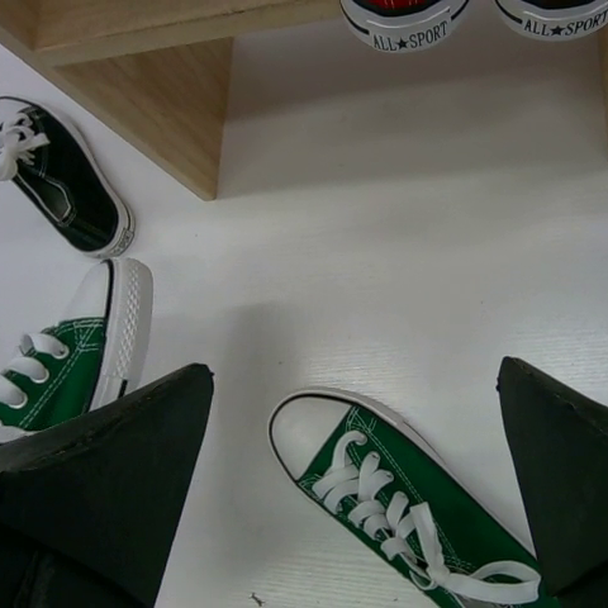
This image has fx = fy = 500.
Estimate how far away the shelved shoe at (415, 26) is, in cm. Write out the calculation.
Actual size ~ 4.9 cm
Opposite edges: (350, 26), (456, 26)
Apparent size = 456 - 350 = 106 px
Depth = focal length * actual size / apparent size = 500 * 4.9 / 106 = 23.1 cm
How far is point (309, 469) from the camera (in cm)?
37.5
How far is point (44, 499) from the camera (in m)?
0.073
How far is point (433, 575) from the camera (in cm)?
30.2
